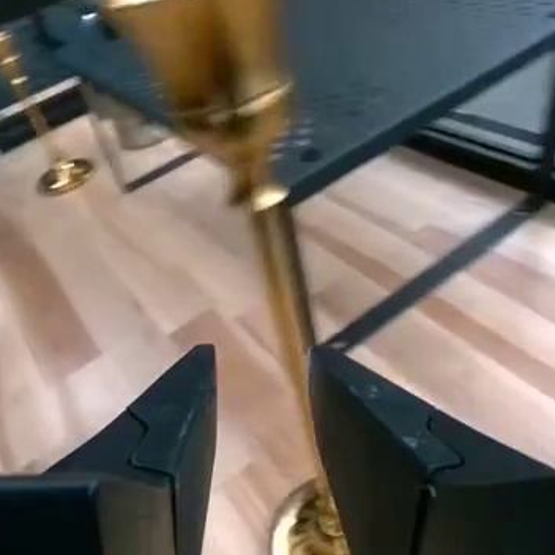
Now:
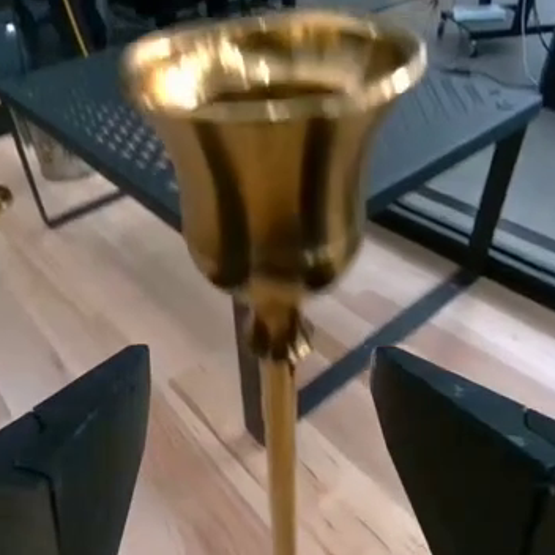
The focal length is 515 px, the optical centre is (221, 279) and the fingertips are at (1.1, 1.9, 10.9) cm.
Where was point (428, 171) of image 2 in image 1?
[457, 94]
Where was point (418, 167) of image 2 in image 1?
[448, 93]
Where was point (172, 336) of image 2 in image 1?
[238, 278]
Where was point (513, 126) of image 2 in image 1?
out of view
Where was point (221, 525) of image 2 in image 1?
[284, 436]
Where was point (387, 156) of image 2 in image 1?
[420, 84]
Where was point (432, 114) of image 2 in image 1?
[474, 34]
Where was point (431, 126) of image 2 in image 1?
[471, 49]
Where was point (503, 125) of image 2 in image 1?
[551, 38]
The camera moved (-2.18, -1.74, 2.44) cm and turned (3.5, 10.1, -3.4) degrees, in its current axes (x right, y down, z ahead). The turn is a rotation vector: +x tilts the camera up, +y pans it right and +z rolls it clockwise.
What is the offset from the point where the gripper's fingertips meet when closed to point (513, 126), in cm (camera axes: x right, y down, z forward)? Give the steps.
Same point in image 1: out of view, so can't triangulate
Estimated depth ≈ 28.0 cm
Right of the camera = (x - centre x) × depth / focal length = (513 - 221) × 28.0 / 515 = 15.9 cm
Down from the camera = (y - centre y) × depth / focal length = (126 - 279) × 28.0 / 515 = -8.3 cm
Offset = (right, down, depth) - fingertips = (15.9, -8.3, 28.0) - (1.1, 1.9, 10.9) = (14.8, -10.2, 17.1) cm
Between the fingers? no
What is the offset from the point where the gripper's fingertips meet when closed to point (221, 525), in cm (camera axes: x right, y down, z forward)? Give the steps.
Same point in image 1: (284, 436)
Lens distortion: small
With the camera's turn undone = (284, 436) rotated by (-3.5, -10.1, 3.4) degrees = (183, 471)
Parallax in y = 471 - 525 = -54 px
Pixels from centre = 471 - 279 = 192 px
Depth = (focal length × move down - pixels from centre × move ahead) / parallax = (515 × (-1.74) - 192 × 2.44) / (-54) = (-896.1 - 468.48) / (-54) = -1364.58 / (-54) = 25.3 cm
Right of the camera ≈ 0.0 cm
Down from the camera ≈ 12.2 cm
Offset = (right, down, depth) - fingertips = (0.0, 12.2, 25.3) - (1.1, 1.9, 10.9) = (-1.1, 10.3, 14.4) cm
Between the fingers? no
